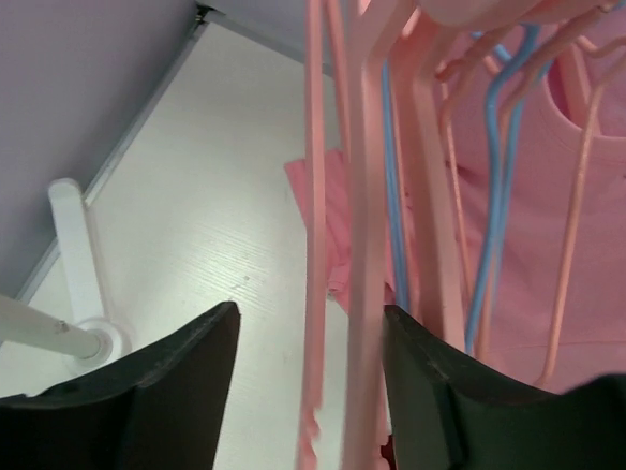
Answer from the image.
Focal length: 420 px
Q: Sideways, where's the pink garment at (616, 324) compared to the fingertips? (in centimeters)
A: 18.2 right
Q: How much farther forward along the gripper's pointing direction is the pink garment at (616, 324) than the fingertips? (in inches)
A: 1.9
